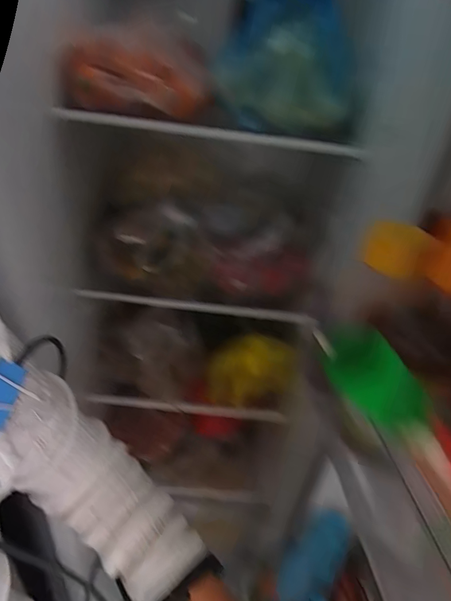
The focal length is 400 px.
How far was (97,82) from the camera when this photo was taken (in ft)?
1.642

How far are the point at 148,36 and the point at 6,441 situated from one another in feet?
1.645

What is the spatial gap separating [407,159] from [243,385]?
53.5 cm

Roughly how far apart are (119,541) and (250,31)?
0.656 metres

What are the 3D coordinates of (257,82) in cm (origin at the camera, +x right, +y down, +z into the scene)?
(5.0, -33.5, 60.9)

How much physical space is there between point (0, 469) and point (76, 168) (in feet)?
1.697

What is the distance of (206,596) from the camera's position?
346 millimetres

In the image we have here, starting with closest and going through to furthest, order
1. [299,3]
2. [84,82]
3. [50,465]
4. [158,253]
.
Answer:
[50,465] < [299,3] < [84,82] < [158,253]

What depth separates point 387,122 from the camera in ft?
1.861

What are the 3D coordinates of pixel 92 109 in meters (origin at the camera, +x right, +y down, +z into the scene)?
(-0.171, -0.246, 0.509)

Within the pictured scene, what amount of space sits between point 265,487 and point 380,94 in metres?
0.857

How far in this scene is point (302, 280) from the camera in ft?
2.295

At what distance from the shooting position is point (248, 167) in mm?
792

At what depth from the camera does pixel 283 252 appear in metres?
0.696

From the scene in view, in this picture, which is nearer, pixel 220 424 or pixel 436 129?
pixel 436 129

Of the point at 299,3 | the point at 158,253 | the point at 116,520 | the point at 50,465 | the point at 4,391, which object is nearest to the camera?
the point at 4,391

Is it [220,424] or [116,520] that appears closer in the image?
[116,520]

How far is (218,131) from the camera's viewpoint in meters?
0.512

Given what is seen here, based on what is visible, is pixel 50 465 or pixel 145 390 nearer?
pixel 50 465

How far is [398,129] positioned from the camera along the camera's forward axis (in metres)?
0.576

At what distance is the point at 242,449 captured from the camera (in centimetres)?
100.8

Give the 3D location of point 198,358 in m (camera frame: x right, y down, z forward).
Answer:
(-0.055, 0.116, 0.793)

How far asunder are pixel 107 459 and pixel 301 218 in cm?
51.5
